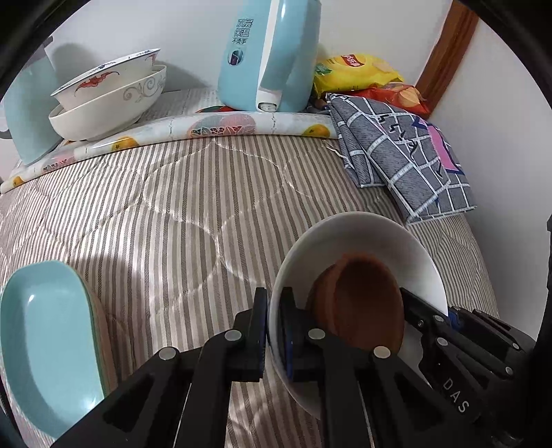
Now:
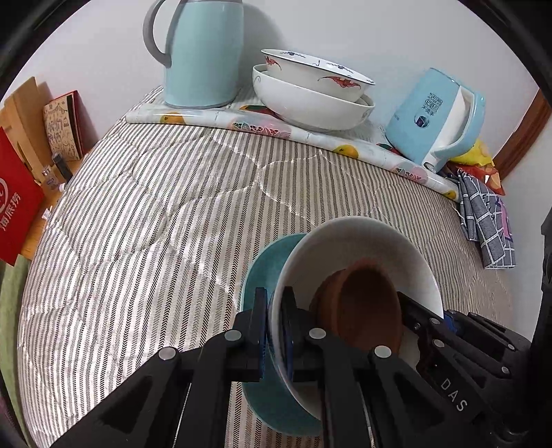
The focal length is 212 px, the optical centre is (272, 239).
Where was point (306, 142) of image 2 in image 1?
[90, 156]
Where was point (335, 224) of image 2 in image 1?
moved
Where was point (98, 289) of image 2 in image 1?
out of view
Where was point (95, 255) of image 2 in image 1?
out of view
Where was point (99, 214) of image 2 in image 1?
out of view
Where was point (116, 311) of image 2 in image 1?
out of view
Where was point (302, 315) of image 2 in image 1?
on the gripper
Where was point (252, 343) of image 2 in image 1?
on the gripper
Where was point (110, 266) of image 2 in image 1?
out of view
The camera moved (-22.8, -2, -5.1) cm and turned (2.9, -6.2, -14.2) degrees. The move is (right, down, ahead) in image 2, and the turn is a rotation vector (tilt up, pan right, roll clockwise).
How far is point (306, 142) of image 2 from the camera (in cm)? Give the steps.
In image 1: (90, 156)
Lens distortion: too large to triangulate
Depth ≈ 26.1 cm
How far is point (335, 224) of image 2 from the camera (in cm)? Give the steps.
In image 1: it moved, so can't triangulate
Depth ≈ 11.6 cm
